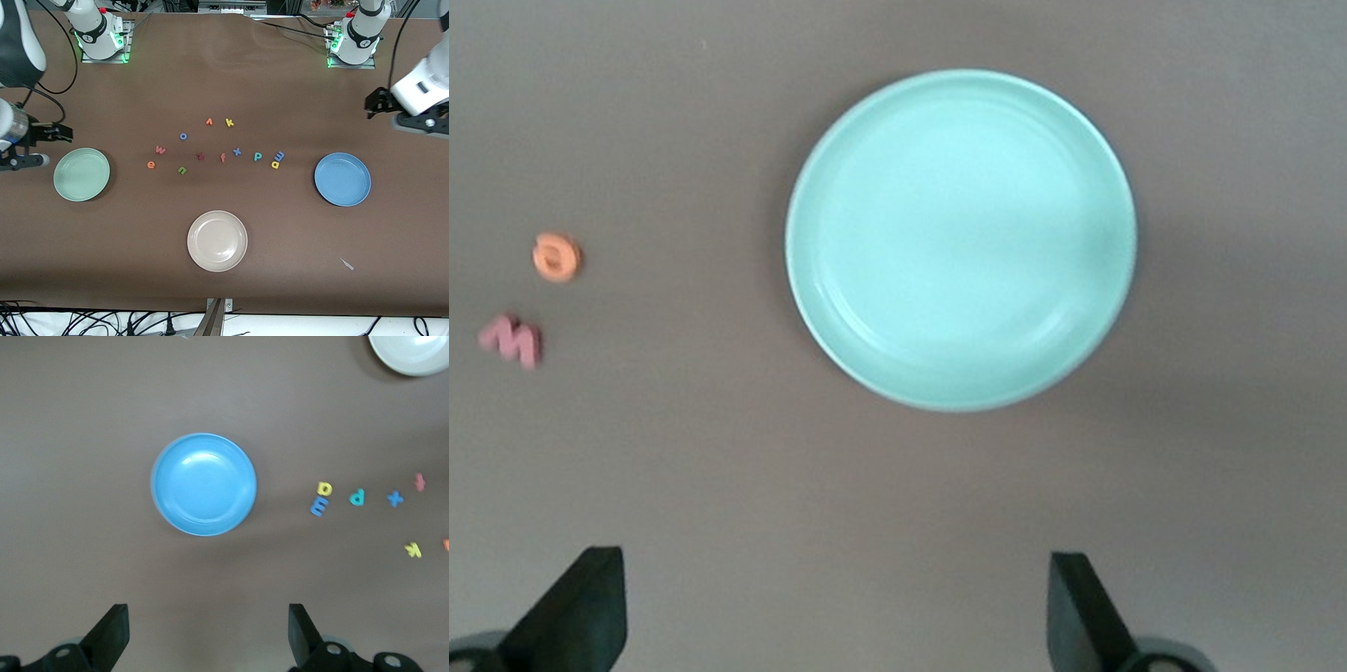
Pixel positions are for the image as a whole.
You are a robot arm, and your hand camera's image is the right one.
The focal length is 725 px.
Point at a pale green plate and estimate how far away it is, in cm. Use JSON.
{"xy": [961, 238], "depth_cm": 43.0}
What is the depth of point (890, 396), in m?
0.442
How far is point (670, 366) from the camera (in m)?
0.462
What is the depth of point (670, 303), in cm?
44.8
